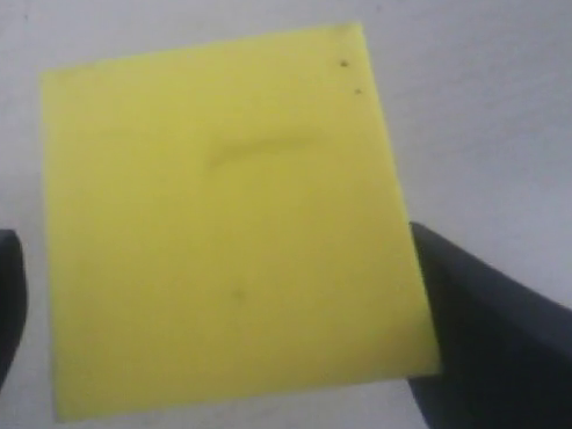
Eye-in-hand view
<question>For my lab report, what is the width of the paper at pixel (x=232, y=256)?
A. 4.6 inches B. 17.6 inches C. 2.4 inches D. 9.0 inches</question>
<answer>C</answer>
